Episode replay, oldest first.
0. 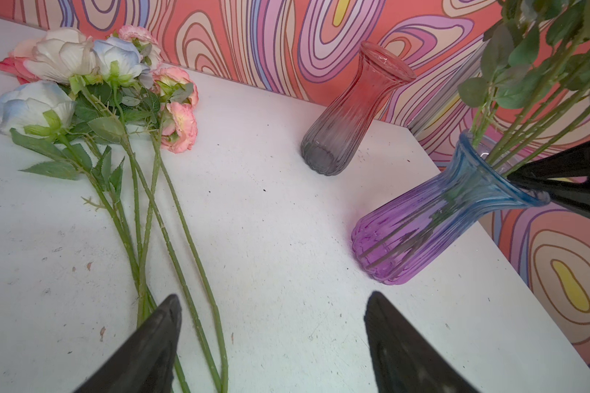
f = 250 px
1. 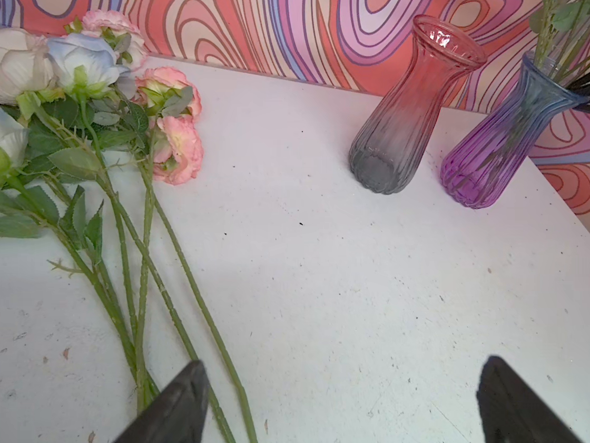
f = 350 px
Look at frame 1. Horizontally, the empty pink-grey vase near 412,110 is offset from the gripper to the right.
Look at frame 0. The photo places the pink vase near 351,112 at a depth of 42 cm.
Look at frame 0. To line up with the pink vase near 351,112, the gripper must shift right.
